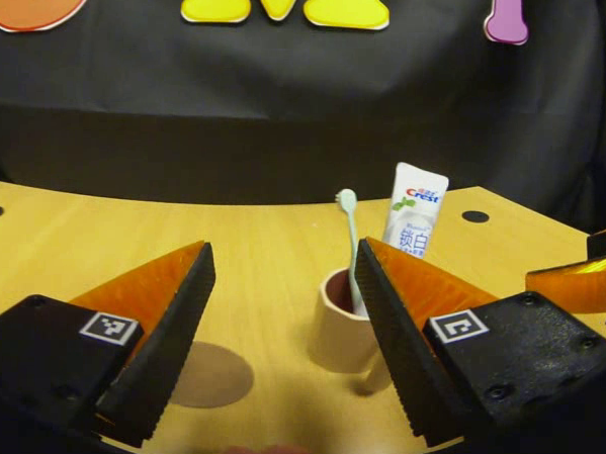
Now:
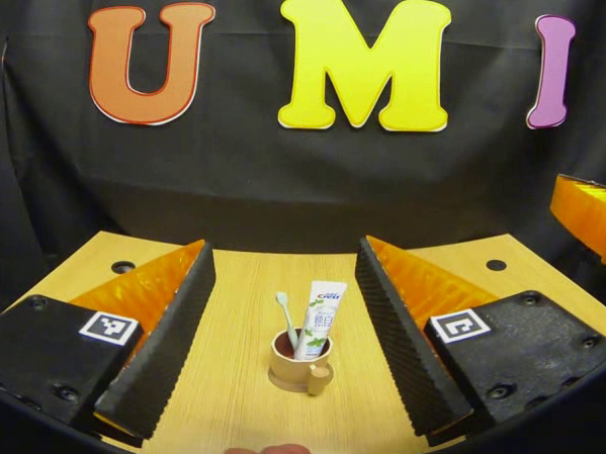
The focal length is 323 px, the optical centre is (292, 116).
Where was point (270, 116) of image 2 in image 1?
[173, 10]
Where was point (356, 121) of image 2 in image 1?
[276, 13]
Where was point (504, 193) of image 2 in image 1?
[467, 125]
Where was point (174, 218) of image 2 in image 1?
[59, 151]
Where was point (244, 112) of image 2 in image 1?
[144, 8]
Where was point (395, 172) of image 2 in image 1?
[327, 79]
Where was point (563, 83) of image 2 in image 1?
out of view
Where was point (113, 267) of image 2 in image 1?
out of view
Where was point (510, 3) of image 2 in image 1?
out of view
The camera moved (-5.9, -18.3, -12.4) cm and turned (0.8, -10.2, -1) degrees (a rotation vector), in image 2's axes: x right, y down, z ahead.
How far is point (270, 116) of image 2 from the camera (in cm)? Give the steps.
Match in image 1: (173, 10)
Lens distortion: too large to triangulate
Depth by eye ≈ 61.2 cm
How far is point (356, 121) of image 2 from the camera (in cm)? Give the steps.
Match in image 1: (276, 13)
Lens distortion: too large to triangulate
Depth by eye ≈ 60.8 cm
